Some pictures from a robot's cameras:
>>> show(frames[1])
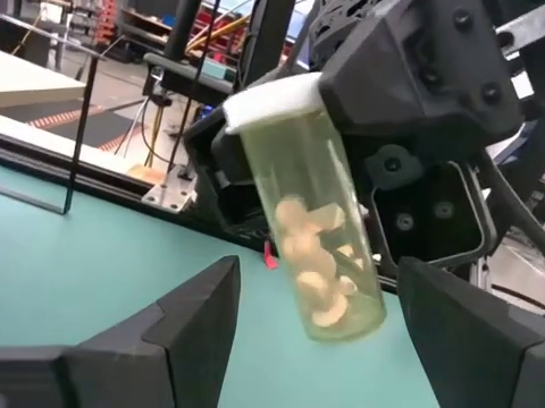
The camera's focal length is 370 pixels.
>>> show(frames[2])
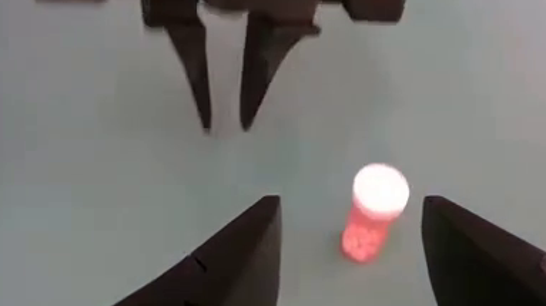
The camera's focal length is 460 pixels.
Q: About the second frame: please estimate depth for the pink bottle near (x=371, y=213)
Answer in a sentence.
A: The distance between the lens and the pink bottle near (x=371, y=213) is 0.203 m.
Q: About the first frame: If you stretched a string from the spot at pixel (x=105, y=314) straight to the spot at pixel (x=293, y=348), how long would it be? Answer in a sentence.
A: A straight line from the spot at pixel (x=105, y=314) to the spot at pixel (x=293, y=348) would be 0.168 m long.
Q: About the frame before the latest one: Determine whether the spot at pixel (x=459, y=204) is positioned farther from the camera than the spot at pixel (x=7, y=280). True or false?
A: false
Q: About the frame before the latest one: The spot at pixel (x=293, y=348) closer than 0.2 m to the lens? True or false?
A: false
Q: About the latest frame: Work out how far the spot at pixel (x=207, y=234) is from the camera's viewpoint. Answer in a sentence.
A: The spot at pixel (x=207, y=234) has a depth from the camera of 0.264 m.
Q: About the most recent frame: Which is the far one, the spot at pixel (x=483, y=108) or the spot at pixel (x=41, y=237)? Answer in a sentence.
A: Depth comparison of the spot at pixel (x=483, y=108) and the spot at pixel (x=41, y=237): the farther is the spot at pixel (x=483, y=108).
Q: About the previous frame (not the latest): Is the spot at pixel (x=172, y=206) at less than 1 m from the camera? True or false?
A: true
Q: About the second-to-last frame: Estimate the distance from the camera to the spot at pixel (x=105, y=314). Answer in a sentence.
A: From the lens, the spot at pixel (x=105, y=314) is about 0.306 m away.
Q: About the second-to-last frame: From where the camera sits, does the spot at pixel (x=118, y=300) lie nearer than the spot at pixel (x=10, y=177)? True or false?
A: true
